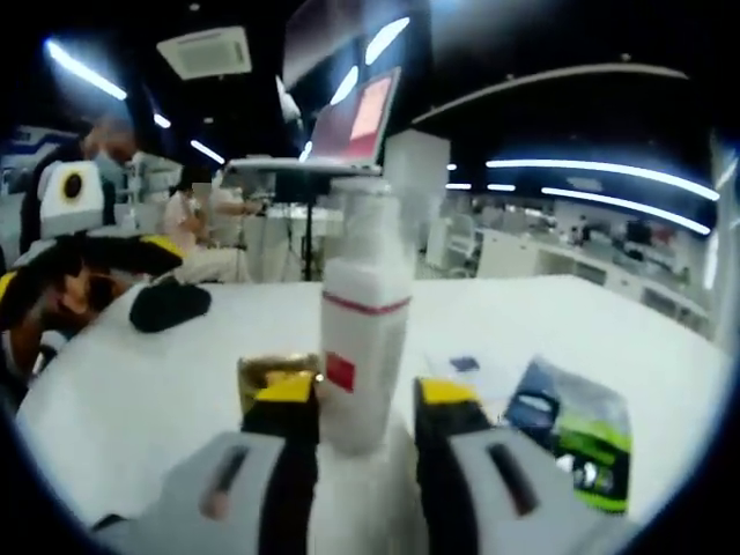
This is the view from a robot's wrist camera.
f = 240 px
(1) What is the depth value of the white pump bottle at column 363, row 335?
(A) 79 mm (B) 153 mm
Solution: A
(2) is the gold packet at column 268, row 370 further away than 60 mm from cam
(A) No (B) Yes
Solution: B
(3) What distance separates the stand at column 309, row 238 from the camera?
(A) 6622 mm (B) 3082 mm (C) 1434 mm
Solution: C
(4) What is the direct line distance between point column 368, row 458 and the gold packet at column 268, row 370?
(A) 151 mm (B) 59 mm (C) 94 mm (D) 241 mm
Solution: C
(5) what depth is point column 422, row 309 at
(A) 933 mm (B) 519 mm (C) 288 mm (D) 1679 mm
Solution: C
